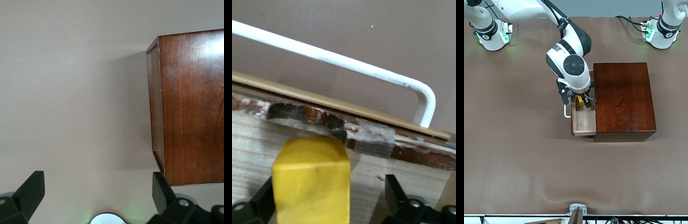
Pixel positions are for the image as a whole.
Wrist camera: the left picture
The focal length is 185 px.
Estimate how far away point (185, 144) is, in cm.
41.5
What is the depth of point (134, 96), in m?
0.615
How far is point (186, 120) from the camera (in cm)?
40.5
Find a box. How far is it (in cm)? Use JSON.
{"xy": [208, 104], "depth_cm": 39.6}
